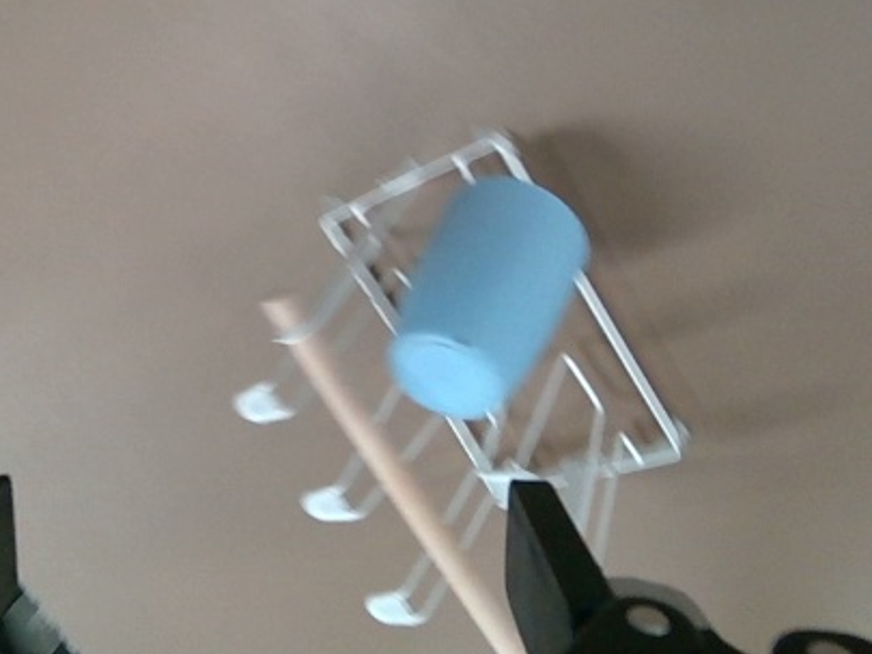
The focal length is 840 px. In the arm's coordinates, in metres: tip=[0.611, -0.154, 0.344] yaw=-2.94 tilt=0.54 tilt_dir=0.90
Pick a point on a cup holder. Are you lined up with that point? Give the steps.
Cup holder: at (629, 409)
Going straight down, the gripper lands at: (555, 82)
Gap right in the image: about 0.064 m
Gap up in the image: about -0.203 m
Image right, in the arm's axes = (cos(yaw), sin(yaw)) = (cos(-2.94), sin(-2.94)) = (-0.980, -0.200)
Image up, in the arm's axes = (-sin(yaw), cos(yaw)) = (0.200, -0.980)
Move = gap right * image right + gap up * image up = 0.064 * (-0.980, -0.200) + (-0.203) * (0.200, -0.980) = (-0.103, 0.186) m
Goal = tip + move = (0.611, -0.154) + (-0.103, 0.186) = (0.508, 0.032) m
Length of the move = sqrt((-0.103)^2 + 0.186^2) = 0.213 m
Lined up (within 0.02 m)? 0.213 >= 0.02, so no
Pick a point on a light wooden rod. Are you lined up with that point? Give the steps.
Light wooden rod: at (390, 465)
Going straight down, the gripper lands at: (555, 82)
Gap right in the image: about -0.034 m
Gap up in the image: about -0.139 m
Image right, in the arm's axes = (cos(yaw), sin(yaw)) = (cos(-2.94), sin(-2.94)) = (-0.980, -0.200)
Image up, in the arm's axes = (-sin(yaw), cos(yaw)) = (0.200, -0.980)
Move = gap right * image right + gap up * image up = -0.034 * (-0.980, -0.200) + (-0.139) * (0.200, -0.980) = (0.006, 0.143) m
Goal = tip + move = (0.611, -0.154) + (0.006, 0.143) = (0.617, -0.011) m
Length of the move = sqrt(0.006^2 + 0.143^2) = 0.143 m
Lined up (within 0.02 m)? 0.143 >= 0.02, so no
